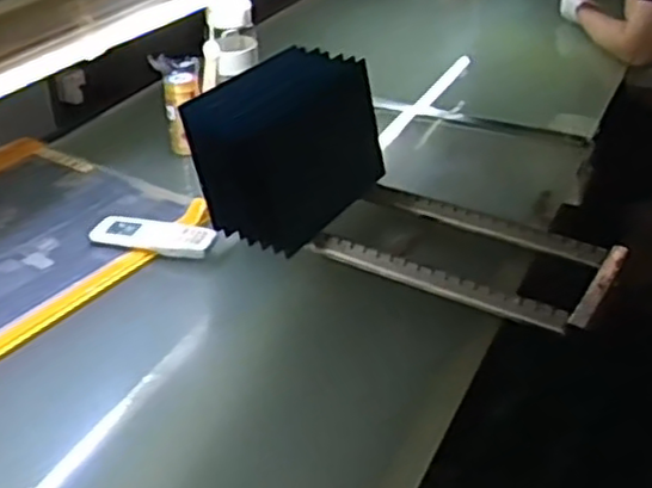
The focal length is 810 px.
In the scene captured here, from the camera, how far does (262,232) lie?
3.395 feet

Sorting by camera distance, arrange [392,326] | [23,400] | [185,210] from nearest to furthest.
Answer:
1. [23,400]
2. [392,326]
3. [185,210]

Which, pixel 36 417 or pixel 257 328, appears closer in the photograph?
pixel 36 417

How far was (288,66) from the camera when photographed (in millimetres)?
1016

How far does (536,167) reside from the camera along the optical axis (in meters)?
1.441

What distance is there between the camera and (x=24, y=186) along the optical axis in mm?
1186

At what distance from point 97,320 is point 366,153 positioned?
16.68 inches

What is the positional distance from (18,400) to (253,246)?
1.071 ft

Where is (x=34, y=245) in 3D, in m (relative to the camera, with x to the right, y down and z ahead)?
(-0.377, 0.002, 1.048)

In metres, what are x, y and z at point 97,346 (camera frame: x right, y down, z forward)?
(-0.265, 0.119, 0.940)

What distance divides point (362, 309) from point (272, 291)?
0.115 meters

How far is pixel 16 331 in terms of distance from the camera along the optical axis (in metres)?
0.888

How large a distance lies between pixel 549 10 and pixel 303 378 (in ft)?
4.279

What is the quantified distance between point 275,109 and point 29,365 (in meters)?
0.421

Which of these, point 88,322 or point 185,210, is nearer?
point 88,322

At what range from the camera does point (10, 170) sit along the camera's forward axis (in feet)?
3.981

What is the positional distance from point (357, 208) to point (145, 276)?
1.031 ft

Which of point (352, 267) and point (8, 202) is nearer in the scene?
point (352, 267)

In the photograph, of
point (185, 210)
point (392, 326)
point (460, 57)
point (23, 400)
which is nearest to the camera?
point (23, 400)

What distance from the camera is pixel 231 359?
3.290ft

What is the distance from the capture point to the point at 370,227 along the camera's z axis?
1.110m

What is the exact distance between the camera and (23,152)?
4.087 ft

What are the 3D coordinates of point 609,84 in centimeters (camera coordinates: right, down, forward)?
(64.3, -36.3, 183.5)
